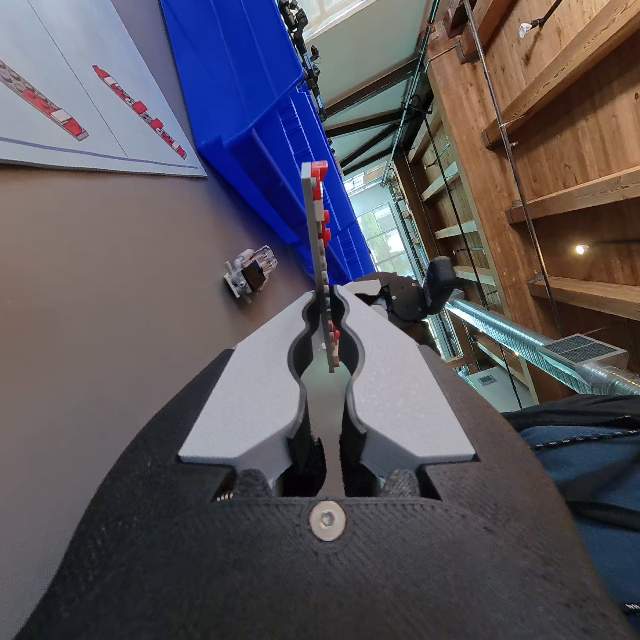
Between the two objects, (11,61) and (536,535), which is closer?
(536,535)

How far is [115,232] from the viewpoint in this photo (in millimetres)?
132

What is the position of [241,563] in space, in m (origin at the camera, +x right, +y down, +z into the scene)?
(-0.012, 0.037, 0.046)

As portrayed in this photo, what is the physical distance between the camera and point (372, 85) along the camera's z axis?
495.2cm

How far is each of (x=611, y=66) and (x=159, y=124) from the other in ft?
13.565

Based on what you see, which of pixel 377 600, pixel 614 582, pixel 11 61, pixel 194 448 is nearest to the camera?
pixel 377 600

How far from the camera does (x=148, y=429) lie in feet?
0.233

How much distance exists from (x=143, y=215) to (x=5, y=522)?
13.2 centimetres

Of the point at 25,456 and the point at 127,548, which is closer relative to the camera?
the point at 127,548

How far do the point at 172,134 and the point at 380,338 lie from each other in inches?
8.62

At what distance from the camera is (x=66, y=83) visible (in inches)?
5.36

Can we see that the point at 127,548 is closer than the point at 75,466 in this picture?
Yes

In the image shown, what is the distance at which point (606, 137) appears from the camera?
2824 millimetres

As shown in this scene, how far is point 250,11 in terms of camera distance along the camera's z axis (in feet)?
0.806

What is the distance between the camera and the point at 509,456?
63 mm

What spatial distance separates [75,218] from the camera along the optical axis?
4.56 inches

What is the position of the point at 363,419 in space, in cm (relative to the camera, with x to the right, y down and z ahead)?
(1.1, 2.4, 7.2)

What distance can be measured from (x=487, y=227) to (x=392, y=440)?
5.526 m

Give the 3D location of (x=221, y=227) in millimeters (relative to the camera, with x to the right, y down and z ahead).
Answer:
(-78, -73, 237)

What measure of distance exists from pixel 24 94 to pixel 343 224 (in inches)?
13.10

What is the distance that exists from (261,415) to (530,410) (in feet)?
1.472

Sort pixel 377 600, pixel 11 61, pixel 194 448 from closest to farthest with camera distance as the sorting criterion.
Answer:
pixel 377 600
pixel 194 448
pixel 11 61

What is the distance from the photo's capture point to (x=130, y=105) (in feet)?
0.586
